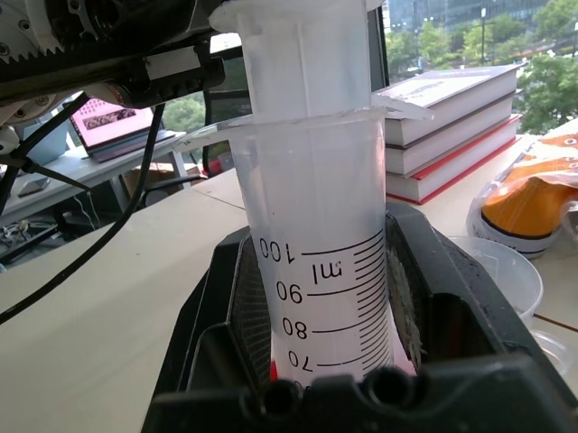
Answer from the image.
How far is point [444, 107] beyond point [93, 23] as seen from the camera? Use m.
0.339
Out of point [202, 48] and point [348, 44], which is closer in?
point [348, 44]
How far is point [458, 230] from me, looking through this camera? Use m.
0.389
Which is farther from the spot the photo was taken from, point [519, 173] or point [76, 55]?
point [519, 173]
Measure the straight-line distance from point [348, 44] to point [76, 55]. Use m.
0.075
Measure how far point [202, 48] and point [519, 173] are from each other. Use m.
0.301
